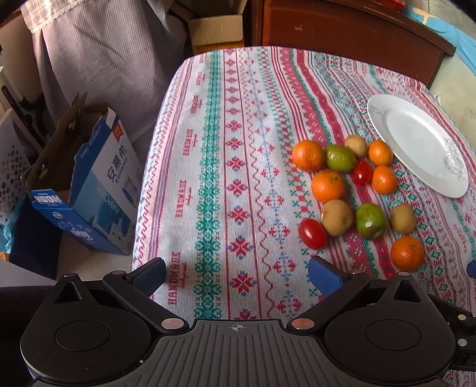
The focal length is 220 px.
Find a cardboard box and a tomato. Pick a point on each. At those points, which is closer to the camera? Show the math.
Cardboard box: pixel (83, 183), depth ≈ 32.0 cm
Tomato: pixel (311, 231), depth ≈ 16.2 cm
Depths: 16.2 < 32.0
Answer: tomato
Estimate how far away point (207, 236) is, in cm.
17.3
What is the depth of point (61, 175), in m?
0.34
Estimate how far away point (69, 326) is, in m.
0.05
